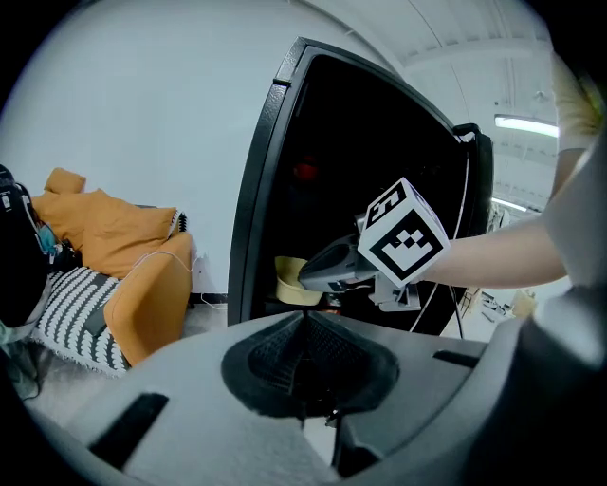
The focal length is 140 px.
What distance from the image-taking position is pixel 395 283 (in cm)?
12.6

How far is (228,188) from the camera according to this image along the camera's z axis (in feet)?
2.37

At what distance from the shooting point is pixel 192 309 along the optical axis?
2.573ft

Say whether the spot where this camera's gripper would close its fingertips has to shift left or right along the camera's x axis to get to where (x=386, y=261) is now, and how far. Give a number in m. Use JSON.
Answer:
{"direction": "right", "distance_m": 0.069}

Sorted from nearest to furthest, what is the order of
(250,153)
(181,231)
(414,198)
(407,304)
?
(414,198) → (250,153) → (407,304) → (181,231)

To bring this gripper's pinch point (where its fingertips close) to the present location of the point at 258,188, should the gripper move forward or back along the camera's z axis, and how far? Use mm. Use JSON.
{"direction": "forward", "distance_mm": 36}

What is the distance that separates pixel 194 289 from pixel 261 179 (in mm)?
1051

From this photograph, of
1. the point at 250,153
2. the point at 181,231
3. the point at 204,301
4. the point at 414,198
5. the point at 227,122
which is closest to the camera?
the point at 414,198

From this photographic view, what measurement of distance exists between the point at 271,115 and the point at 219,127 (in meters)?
0.78

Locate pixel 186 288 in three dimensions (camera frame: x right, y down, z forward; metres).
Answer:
(-0.665, 0.260, 0.657)

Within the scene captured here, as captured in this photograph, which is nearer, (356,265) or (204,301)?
(356,265)

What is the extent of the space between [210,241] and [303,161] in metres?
0.73

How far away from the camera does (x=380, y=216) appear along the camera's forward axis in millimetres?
116

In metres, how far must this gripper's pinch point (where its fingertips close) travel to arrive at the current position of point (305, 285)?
0.10

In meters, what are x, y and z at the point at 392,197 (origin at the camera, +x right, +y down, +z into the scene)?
(0.085, -0.043, 0.122)

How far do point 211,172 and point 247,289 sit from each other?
781mm

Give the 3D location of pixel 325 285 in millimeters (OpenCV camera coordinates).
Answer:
(29, 58, 186)

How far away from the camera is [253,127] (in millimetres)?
654

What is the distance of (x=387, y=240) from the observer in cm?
11.6

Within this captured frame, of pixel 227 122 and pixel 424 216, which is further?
pixel 227 122

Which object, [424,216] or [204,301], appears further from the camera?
[204,301]

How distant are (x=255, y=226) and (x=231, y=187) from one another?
2.403 ft

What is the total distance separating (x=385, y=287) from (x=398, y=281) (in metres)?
0.02

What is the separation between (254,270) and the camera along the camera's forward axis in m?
0.17

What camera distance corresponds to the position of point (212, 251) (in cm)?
80.0

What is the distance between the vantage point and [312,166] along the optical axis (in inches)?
14.64

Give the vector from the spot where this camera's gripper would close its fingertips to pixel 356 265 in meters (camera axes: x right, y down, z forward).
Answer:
(0.054, -0.026, 0.053)
